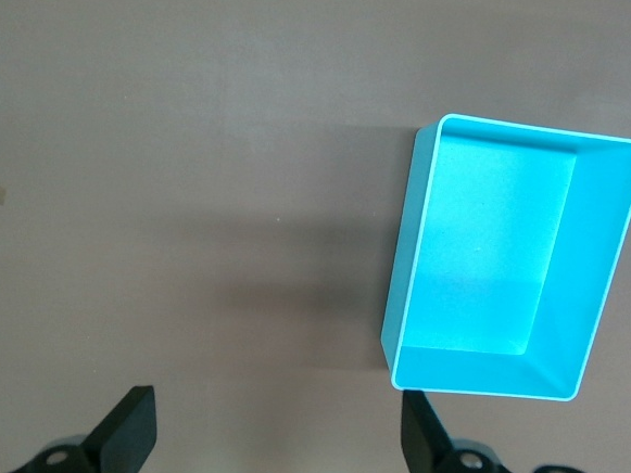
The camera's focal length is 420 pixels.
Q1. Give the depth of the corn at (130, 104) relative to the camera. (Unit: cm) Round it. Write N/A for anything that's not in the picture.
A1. N/A

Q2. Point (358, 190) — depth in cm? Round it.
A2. Around 55 cm

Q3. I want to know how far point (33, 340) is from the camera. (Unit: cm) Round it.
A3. Around 55 cm

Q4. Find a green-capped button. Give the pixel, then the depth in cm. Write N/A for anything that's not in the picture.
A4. N/A

